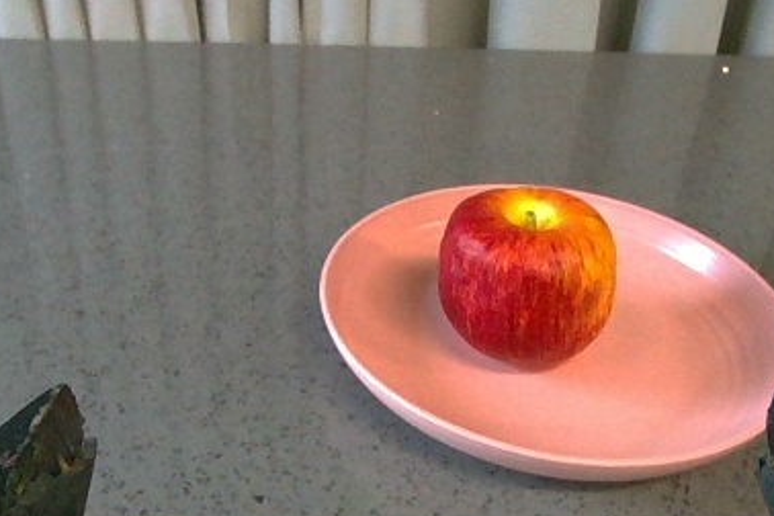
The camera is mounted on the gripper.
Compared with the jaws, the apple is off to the right.
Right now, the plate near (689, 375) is 26.9 cm from the gripper tips.
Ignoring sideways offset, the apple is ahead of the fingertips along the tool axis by 17.3 cm.
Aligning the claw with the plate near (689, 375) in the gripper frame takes 13.5 cm to the right and 14.9 cm down.
